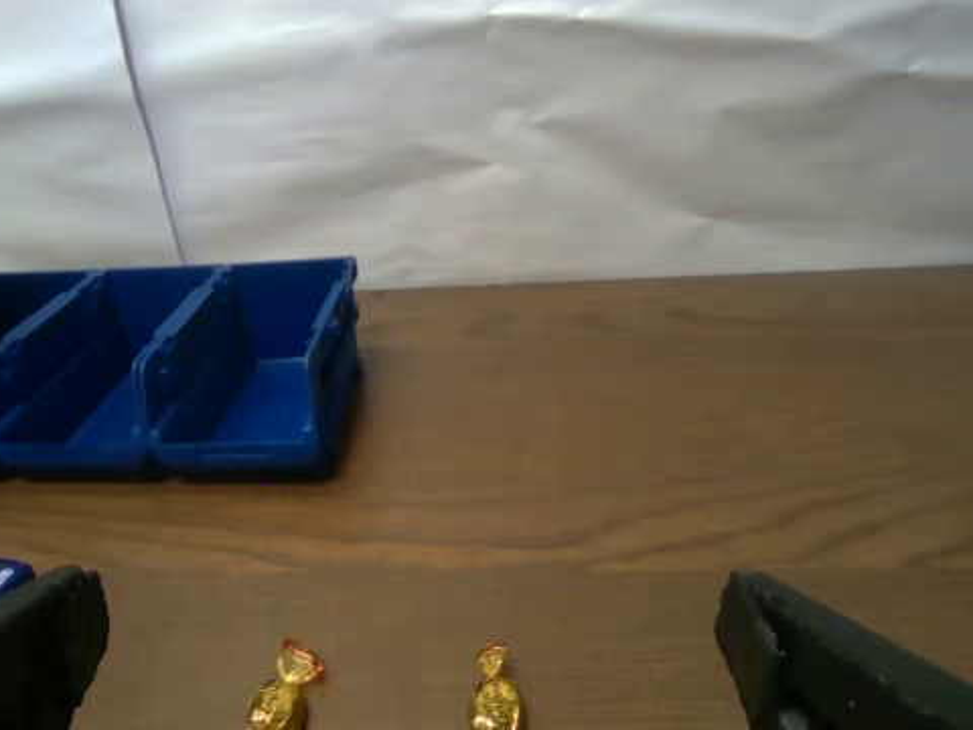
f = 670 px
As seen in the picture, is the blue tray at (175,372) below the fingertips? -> No.
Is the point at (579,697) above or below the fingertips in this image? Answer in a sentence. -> The point at (579,697) appears below the fingertips in the image.
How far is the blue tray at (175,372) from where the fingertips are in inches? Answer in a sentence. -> That's about 12.8 inches.
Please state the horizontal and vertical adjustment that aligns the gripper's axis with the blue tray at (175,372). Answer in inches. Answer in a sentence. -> Move 5.8 inches to the left and 4.4 inches down.
